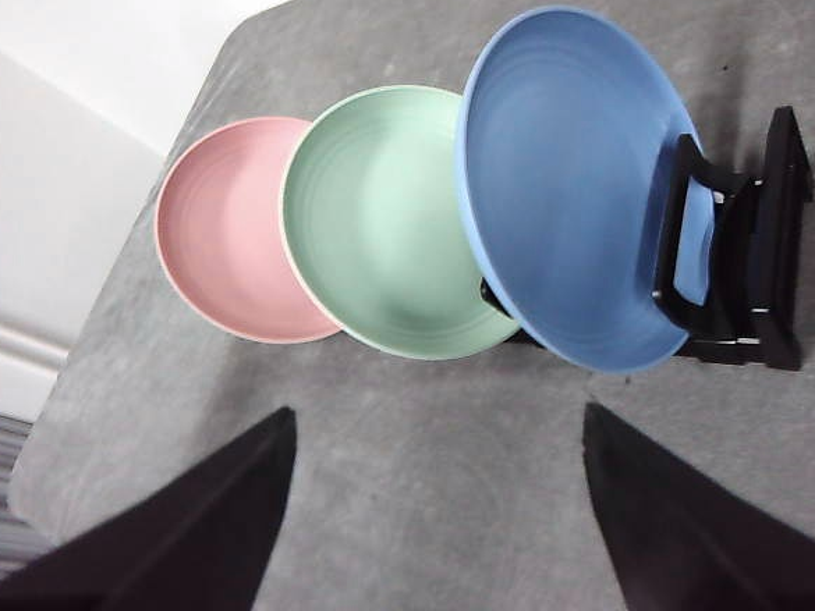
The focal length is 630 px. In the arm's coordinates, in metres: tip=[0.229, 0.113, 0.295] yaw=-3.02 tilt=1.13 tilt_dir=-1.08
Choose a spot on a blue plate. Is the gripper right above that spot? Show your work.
Blue plate: pixel (573, 206)
Where the gripper would land: (778, 609)
Offset right in the picture ≈ -0.029 m
Offset up in the picture ≈ 0.196 m
Picture right, in the arm's axes = (cos(yaw), sin(yaw)) = (cos(-3.02), sin(-3.02)) = (-0.993, -0.121)
Picture up, in the arm's axes = (-sin(yaw), cos(yaw)) = (0.121, -0.993)
Move = offset right * picture right + offset up * picture up = -0.029 * (-0.993, -0.121) + 0.196 * (0.121, -0.993) = (0.053, -0.191) m
Goal = tip + move = (0.229, 0.113) + (0.053, -0.191) = (0.282, -0.078) m
Distance to move = sqrt(0.053^2 + (-0.191)^2) = 0.198 m
Lined up (within 0.02 m)? 0.198 >= 0.02, so no
